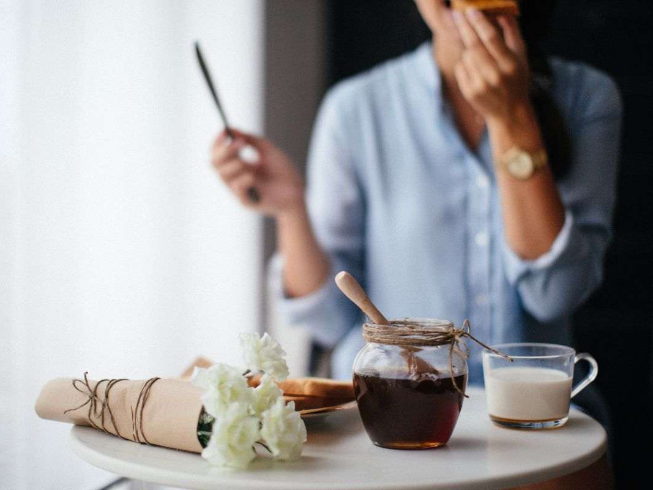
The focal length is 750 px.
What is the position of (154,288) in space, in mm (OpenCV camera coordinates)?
(-330, 83, 1444)

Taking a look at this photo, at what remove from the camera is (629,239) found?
2925 millimetres

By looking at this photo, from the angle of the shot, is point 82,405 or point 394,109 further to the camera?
point 394,109

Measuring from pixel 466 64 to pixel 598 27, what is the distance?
209 cm

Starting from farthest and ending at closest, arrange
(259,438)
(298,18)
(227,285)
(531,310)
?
(298,18) > (227,285) > (531,310) > (259,438)

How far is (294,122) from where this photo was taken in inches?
101

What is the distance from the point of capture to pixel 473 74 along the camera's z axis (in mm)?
1058

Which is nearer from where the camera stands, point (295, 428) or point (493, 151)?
point (295, 428)

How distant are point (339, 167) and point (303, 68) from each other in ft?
4.25

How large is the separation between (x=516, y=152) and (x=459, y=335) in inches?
20.0

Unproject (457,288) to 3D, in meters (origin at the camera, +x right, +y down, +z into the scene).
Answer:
(0.23, 0.08, 1.35)

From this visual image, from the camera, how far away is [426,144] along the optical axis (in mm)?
1421

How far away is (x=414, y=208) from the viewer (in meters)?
1.37

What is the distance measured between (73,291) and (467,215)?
69 cm

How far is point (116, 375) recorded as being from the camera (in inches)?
47.2

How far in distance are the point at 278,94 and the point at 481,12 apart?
1418 mm

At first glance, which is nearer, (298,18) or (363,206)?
(363,206)

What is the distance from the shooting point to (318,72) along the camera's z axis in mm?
2766

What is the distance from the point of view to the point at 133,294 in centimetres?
131

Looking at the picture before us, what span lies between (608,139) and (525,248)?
29 centimetres

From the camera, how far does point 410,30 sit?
283 cm

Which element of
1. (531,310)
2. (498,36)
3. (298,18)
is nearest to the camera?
(498,36)

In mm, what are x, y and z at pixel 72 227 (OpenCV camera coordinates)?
(-356, -24, 1055)
